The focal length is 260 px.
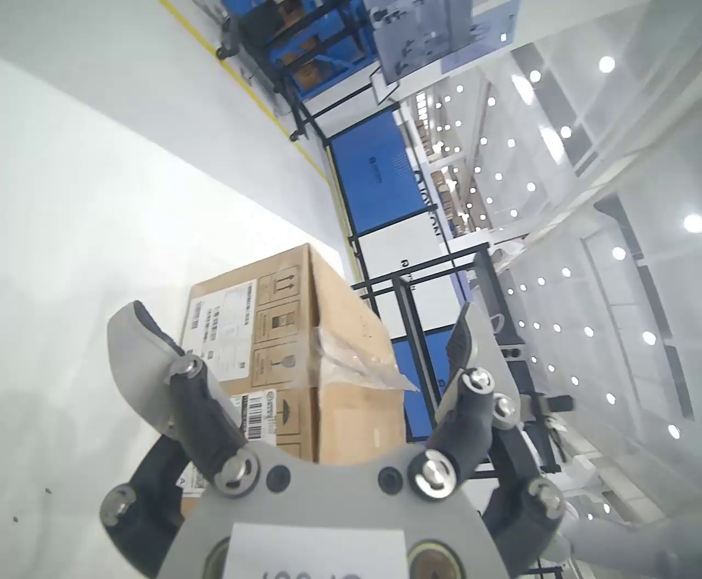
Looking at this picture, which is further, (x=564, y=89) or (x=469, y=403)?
(x=564, y=89)

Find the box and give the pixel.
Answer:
(339,306)

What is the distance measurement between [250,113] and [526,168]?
4770mm

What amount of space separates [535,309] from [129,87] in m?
6.842

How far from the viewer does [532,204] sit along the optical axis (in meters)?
4.587

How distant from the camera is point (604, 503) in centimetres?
389.2

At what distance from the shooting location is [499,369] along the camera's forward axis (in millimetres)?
92

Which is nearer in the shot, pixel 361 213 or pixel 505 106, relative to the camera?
pixel 361 213

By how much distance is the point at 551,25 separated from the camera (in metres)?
2.566

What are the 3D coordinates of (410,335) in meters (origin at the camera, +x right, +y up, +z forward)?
(0.287, -0.156, 1.001)

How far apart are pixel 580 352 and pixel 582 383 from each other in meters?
0.610

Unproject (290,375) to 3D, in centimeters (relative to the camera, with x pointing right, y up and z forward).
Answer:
(-3.6, -6.6, 21.2)

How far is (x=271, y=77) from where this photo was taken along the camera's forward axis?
88.13 inches

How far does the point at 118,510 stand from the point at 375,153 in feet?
12.748

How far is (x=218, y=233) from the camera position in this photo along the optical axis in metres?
0.380

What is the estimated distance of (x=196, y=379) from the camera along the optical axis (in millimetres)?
78

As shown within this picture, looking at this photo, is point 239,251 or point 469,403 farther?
point 239,251

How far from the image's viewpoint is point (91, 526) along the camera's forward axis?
0.164m
